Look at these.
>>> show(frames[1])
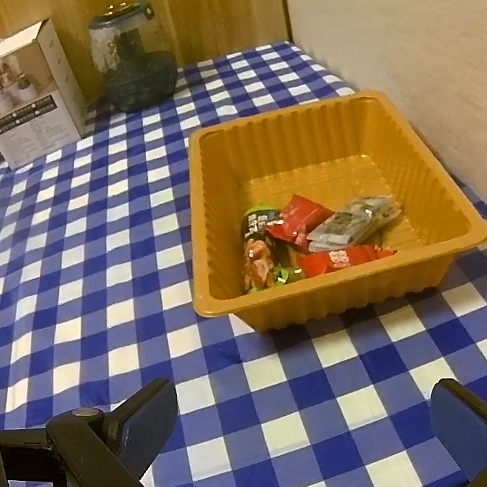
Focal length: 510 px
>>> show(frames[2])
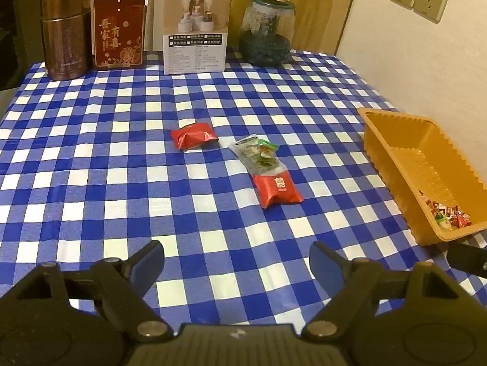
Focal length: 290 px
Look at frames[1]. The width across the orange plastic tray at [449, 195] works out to 21.4 cm.
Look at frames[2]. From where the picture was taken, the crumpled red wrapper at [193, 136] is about 41.7 cm away.
